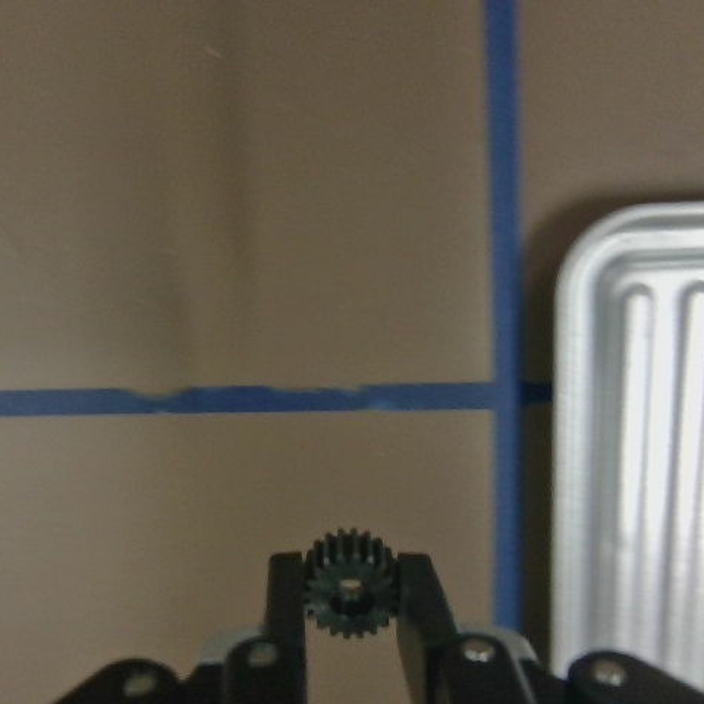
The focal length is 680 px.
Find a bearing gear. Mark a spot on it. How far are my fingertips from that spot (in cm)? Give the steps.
Where the fingertips would meet: pixel (349, 597), depth: about 16.0 cm
Bearing gear: pixel (349, 600), depth: about 15.6 cm
Ahead = object depth - fingertip depth = 15.6 - 16.0 = -0.4 cm
Right of the fingertips: about 0.0 cm
Down from the fingertips: about -0.1 cm
Total distance = sqrt(ahead^2 + right^2 + down^2) = sqrt((-0.4)^2 + 0.0^2 + (-0.1)^2) = 0.4 cm
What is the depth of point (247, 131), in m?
0.253
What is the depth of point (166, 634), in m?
0.306
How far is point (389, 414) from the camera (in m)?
0.275
